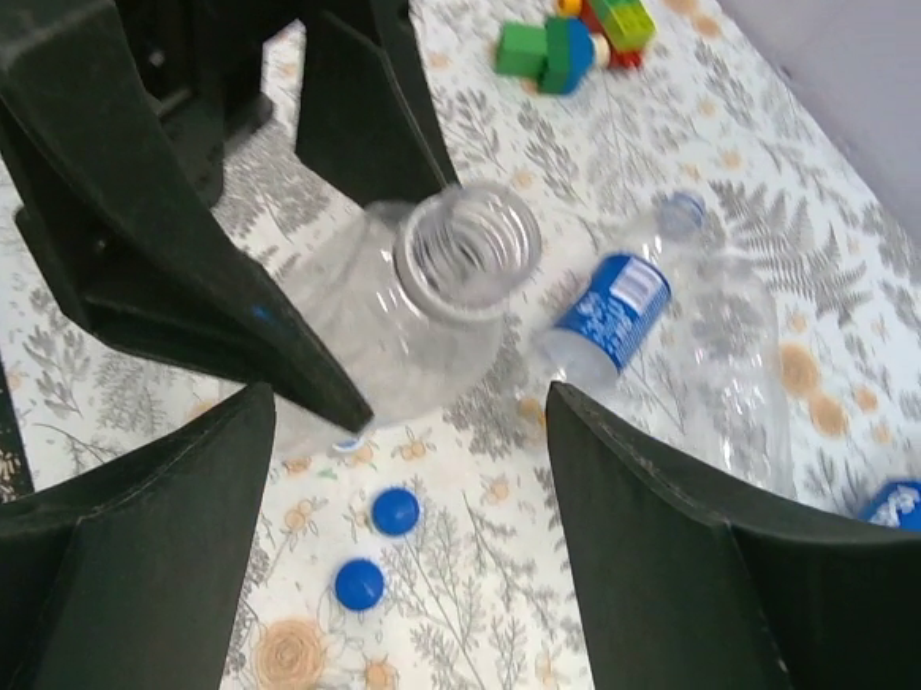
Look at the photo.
Q1. In a depth map coloured red for near and blue for far, would the blue cap at (360,578) be bluer than the bottle at (405,293)?
A1. yes

Q2. If both were the same real size, which would look bigger in the photo: the blue cap at (360,578) or the bottle at (405,293)?
A2. the bottle

